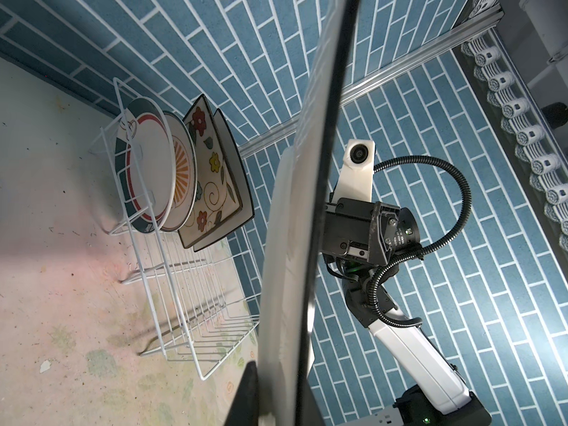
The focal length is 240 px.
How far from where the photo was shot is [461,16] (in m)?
0.68

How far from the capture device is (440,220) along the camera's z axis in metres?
0.70

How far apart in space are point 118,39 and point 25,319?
0.40 m

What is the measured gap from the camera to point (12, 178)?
28.3 centimetres

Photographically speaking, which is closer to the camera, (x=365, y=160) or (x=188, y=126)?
(x=365, y=160)

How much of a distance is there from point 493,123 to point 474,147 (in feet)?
0.24

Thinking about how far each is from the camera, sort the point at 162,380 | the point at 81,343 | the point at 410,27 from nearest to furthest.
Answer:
the point at 81,343, the point at 162,380, the point at 410,27

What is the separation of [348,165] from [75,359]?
1.311 ft

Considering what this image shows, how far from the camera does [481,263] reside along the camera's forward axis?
678mm

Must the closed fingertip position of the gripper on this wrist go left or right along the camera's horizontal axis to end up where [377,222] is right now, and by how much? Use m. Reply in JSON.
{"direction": "right", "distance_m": 0.106}

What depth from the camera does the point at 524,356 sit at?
2.114 feet

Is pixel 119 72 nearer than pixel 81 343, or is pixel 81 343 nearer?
pixel 81 343

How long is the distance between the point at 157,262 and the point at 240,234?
0.40 metres

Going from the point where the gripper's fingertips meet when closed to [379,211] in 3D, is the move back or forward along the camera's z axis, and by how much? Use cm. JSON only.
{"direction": "forward", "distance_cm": 17.9}

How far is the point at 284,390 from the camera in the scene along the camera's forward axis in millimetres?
62

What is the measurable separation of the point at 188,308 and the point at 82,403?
0.758ft

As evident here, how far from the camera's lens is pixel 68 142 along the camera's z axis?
0.37 metres

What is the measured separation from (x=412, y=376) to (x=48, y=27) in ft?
2.41

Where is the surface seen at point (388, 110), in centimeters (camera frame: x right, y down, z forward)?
(31.5, -28.8, 75.7)

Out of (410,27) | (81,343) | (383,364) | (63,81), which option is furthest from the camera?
(383,364)

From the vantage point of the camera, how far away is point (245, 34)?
0.47 m

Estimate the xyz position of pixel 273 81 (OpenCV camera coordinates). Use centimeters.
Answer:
(-2.8, -30.3, 61.0)

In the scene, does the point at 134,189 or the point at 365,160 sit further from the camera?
the point at 134,189

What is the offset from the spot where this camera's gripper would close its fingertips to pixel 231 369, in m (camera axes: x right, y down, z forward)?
(-0.122, 0.296, 0.455)

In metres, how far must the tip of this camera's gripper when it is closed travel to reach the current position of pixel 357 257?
0.20

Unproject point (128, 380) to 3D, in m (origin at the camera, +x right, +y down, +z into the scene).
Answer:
(-0.224, 0.226, 0.321)

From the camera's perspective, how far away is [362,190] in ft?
0.97
